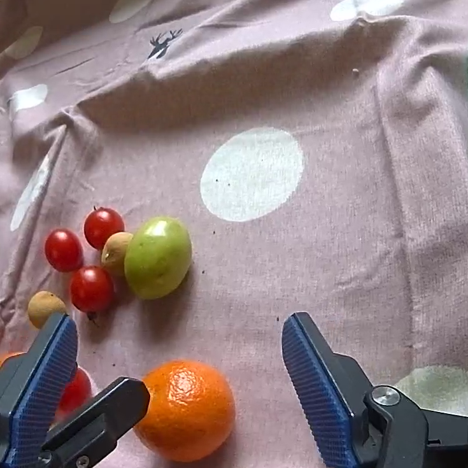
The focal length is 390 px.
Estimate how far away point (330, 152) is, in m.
0.214
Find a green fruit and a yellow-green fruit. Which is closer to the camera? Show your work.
Green fruit: at (158, 256), depth ≈ 20.1 cm
Yellow-green fruit: at (113, 256), depth ≈ 22.6 cm
Comparison: 20.1 < 22.6
Closer: green fruit
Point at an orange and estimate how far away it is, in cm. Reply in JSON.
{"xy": [190, 414], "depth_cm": 14.0}
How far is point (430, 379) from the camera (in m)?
0.119
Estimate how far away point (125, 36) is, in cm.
41.3
